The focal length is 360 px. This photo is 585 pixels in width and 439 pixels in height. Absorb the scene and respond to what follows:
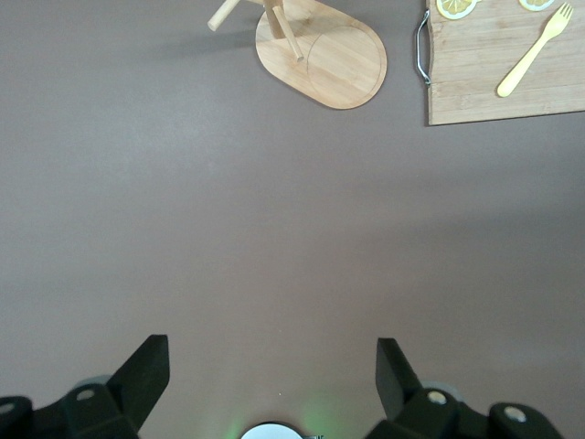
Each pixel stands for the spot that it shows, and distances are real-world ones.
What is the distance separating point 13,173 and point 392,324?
0.738 metres

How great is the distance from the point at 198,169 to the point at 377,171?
309 mm

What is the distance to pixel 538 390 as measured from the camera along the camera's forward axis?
693mm

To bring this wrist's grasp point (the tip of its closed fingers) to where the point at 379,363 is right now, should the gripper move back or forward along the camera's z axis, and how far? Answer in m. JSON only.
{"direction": "back", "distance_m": 0.021}

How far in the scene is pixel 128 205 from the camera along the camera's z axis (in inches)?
24.76

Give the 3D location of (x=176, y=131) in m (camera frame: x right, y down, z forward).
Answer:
(-0.202, -0.157, 0.602)

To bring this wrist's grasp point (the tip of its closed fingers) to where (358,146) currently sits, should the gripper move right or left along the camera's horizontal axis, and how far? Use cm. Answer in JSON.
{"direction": "right", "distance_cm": 11.9}

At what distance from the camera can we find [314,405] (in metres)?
0.708

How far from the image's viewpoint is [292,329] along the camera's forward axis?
2.211ft

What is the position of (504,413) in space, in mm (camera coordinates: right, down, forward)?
(57, 52, 96)

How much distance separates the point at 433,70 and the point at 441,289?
0.380m

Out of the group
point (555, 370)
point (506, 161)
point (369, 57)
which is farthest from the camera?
point (555, 370)

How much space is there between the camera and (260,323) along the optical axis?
672 mm

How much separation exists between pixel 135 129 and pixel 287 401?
0.588 meters

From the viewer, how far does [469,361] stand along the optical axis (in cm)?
68.2

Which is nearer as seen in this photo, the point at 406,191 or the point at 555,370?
the point at 406,191

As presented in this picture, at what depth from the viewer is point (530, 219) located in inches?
24.62

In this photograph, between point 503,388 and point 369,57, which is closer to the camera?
point 369,57

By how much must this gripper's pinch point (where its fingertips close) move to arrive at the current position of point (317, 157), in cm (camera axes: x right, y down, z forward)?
(4.9, -17.5, 44.5)

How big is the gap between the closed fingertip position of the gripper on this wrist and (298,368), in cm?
57.1

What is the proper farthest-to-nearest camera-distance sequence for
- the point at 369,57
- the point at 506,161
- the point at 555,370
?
the point at 555,370 → the point at 506,161 → the point at 369,57

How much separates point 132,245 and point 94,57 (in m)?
0.323

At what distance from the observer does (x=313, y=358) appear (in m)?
0.686

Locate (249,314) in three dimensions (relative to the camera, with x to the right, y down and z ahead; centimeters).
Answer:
(-8.6, 17.1, 66.9)

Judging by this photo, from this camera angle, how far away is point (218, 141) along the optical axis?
60.5 cm

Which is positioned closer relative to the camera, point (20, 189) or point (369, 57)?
point (369, 57)

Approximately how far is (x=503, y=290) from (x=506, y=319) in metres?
0.060
